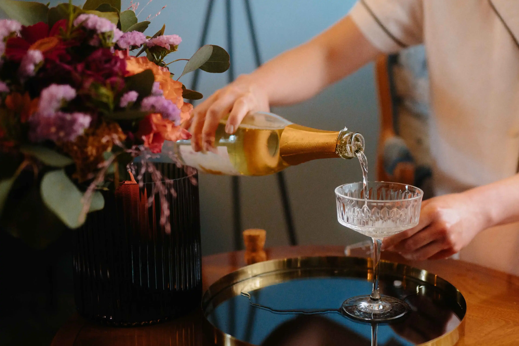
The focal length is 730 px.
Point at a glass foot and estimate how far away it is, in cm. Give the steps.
Pixel: (374, 308)
Opposite edges: (341, 307), (408, 309)
Size in the image = √((408 − 341)² + (309 − 307)²) = 67 px
True size ≈ 8.1 cm
Depth = focal length × true size ÷ size in the image = 730 × 8.1 ÷ 67 = 88.3 cm
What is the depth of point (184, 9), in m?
1.130
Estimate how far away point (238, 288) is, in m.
0.955
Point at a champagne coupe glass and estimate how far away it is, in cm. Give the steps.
Pixel: (378, 226)
Opposite edges: (373, 320), (380, 181)
Size in the image = √((380 − 373)² + (320 − 181)²) = 139 px
True size ≈ 16.8 cm
Depth = focal length × true size ÷ size in the image = 730 × 16.8 ÷ 139 = 88.2 cm
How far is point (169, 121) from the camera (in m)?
0.733
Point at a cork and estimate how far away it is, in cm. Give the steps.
Pixel: (254, 245)
Opposite edges: (254, 228), (254, 263)
Size in the image = 263 − 228 = 35 px
True size ≈ 5.1 cm
Depth = focal length × true size ÷ size in the image = 730 × 5.1 ÷ 35 = 106.4 cm
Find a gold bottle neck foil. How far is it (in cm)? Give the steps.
Pixel: (307, 144)
Opposite edges: (279, 145), (337, 143)
Size in the image = √((337 − 279)² + (145 − 143)²) = 58 px
True size ≈ 7.6 cm
Depth = focal length × true size ÷ size in the image = 730 × 7.6 ÷ 58 = 95.7 cm
